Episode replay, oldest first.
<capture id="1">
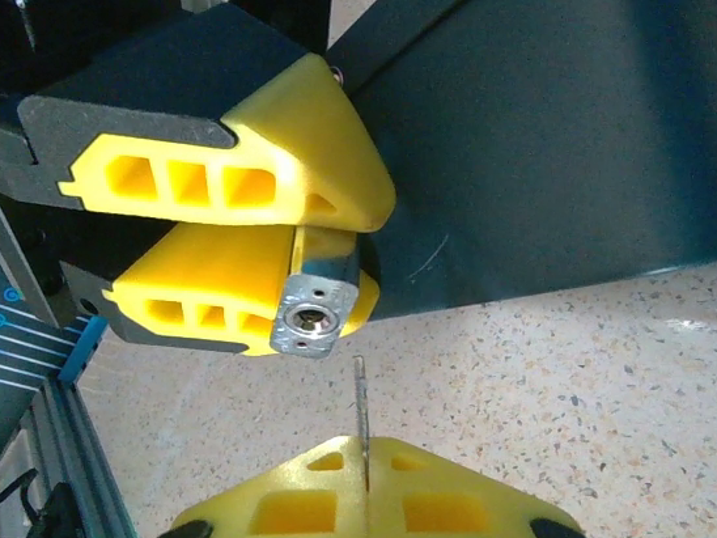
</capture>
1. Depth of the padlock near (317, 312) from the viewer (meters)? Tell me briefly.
Roughly 0.109 m from the viewpoint.
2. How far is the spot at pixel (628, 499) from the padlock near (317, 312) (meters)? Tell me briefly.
approx 0.167 m
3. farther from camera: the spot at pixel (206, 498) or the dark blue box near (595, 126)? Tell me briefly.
The spot at pixel (206, 498), it's more distant.
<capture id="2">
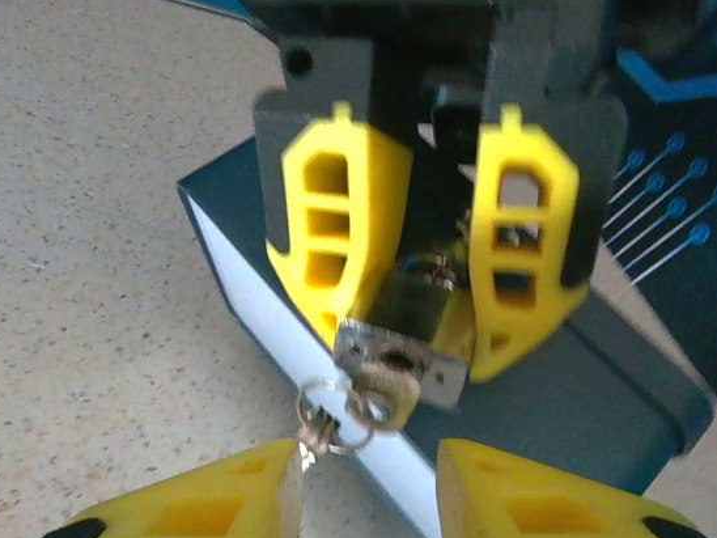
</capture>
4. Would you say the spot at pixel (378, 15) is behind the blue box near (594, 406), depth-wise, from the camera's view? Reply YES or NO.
NO
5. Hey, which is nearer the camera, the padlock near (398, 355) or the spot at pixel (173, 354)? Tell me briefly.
The padlock near (398, 355), I think.
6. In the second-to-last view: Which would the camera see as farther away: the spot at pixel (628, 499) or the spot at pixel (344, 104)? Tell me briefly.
The spot at pixel (628, 499) is further.
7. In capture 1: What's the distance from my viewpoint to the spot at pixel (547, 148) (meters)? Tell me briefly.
It's about 0.092 m away.
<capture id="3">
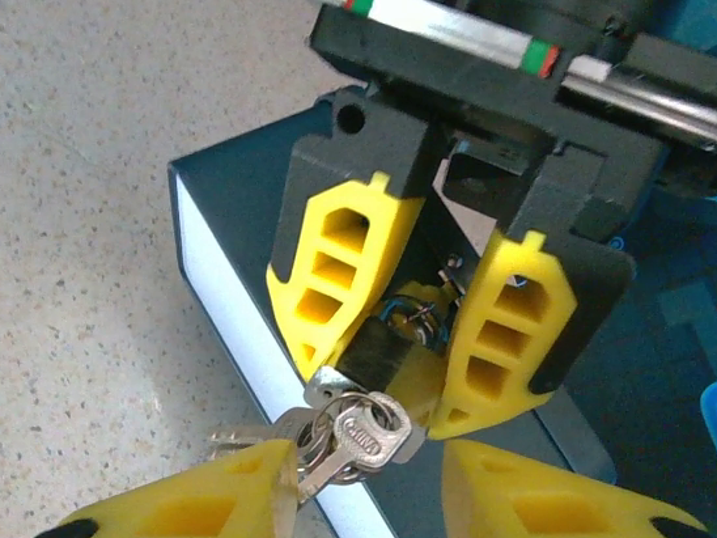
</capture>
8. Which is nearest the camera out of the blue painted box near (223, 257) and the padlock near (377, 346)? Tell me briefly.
The closer one is the padlock.
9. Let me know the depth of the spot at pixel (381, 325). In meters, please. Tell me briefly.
That's 0.130 m.
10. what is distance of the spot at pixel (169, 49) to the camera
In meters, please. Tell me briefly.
Maybe 0.385 m.
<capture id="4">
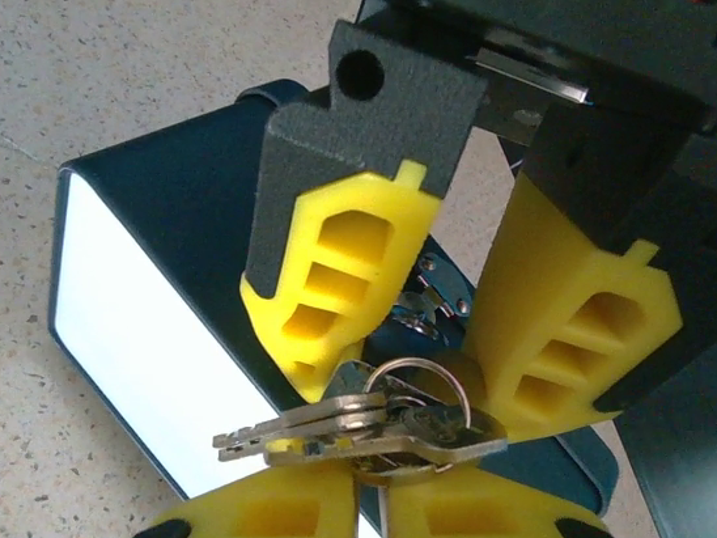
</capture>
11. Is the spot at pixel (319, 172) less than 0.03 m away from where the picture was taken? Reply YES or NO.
NO
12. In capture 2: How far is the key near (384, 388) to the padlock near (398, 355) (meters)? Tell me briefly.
The distance is about 0.008 m.
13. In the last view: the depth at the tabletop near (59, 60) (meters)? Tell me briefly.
The tabletop near (59, 60) sits about 0.276 m away.
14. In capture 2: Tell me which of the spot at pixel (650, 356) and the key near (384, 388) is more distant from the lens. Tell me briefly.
Looks like the spot at pixel (650, 356).
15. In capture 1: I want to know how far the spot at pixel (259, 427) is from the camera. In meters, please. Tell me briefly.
Its depth is about 0.360 m.
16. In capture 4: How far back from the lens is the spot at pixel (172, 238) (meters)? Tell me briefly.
It's roughly 0.126 m from the lens.
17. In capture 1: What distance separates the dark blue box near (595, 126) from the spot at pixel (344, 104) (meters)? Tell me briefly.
Close to 0.052 m.
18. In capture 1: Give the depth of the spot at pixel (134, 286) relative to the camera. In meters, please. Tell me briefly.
I'd say 0.123 m.
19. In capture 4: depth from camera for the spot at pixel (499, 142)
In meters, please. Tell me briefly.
Roughly 0.620 m.
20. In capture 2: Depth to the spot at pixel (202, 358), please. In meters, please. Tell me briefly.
It's roughly 0.287 m from the lens.
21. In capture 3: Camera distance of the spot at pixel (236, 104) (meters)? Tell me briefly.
Close to 0.411 m.
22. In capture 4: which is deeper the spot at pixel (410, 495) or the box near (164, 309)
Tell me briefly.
That's the box near (164, 309).
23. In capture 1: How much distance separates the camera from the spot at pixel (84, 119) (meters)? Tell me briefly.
I'd estimate 0.093 m.
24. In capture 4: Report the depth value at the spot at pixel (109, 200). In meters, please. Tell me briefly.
0.122 m.
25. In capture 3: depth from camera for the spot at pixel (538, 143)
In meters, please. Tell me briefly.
About 0.098 m.
